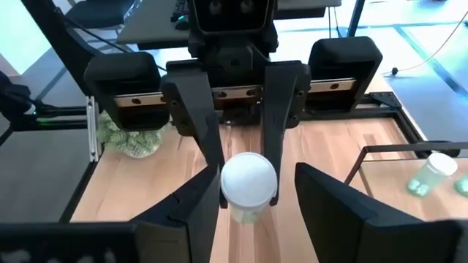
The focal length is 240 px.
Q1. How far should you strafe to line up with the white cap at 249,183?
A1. 0.6 centimetres to the left

